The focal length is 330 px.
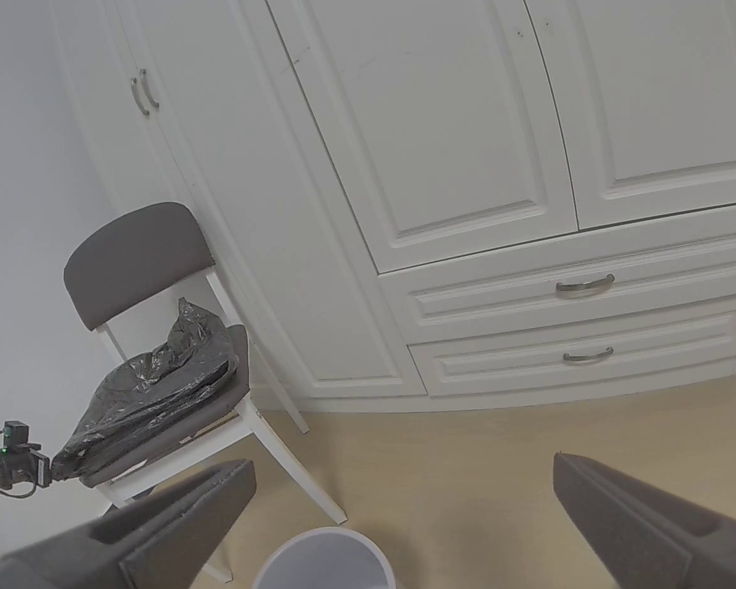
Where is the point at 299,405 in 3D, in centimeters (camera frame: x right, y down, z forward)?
(-23.7, 37.4, 107.2)

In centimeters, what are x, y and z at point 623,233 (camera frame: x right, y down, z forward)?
(43.0, -10.6, 45.3)

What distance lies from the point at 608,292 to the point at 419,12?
0.584 m

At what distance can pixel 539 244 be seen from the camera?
20.59 inches

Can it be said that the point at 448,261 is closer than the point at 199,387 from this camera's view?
No

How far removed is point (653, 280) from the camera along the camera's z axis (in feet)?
1.533

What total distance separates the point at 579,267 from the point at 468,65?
0.392 metres

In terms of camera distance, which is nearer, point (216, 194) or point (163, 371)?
point (163, 371)

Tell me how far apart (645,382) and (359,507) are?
74.0cm

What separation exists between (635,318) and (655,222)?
0.203m

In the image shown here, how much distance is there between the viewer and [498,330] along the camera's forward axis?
643 millimetres

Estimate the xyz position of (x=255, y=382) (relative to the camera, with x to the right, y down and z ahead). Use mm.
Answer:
(-384, 293, 1064)

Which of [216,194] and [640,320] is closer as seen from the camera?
[640,320]

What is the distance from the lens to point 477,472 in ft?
2.134

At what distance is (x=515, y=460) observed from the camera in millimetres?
636

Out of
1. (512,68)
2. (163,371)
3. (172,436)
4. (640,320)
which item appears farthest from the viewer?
(163,371)

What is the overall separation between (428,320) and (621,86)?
0.561 meters

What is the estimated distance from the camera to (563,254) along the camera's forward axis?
51.3 centimetres

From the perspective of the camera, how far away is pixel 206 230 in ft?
2.599

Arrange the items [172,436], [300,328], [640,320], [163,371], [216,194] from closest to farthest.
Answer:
[172,436]
[640,320]
[163,371]
[216,194]
[300,328]

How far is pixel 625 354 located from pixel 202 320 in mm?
948

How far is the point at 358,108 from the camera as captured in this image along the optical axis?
0.523 meters

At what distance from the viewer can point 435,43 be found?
42.8 cm
